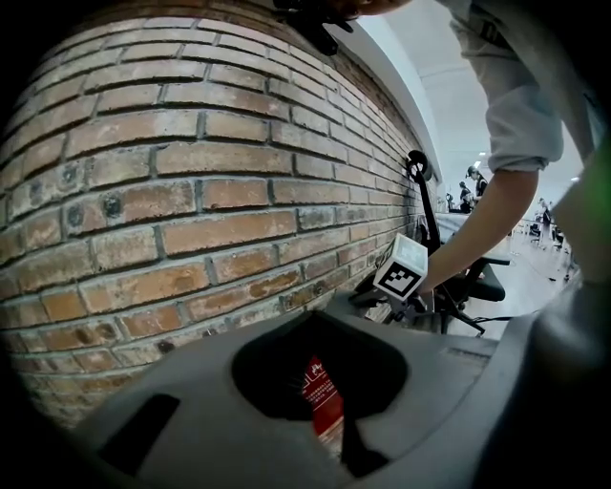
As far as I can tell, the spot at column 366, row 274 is 53.1 cm from the camera.
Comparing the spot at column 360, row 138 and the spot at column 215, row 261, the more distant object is the spot at column 360, row 138.
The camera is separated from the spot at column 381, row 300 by 25.4 cm.
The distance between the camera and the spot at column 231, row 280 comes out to 22.8 cm.
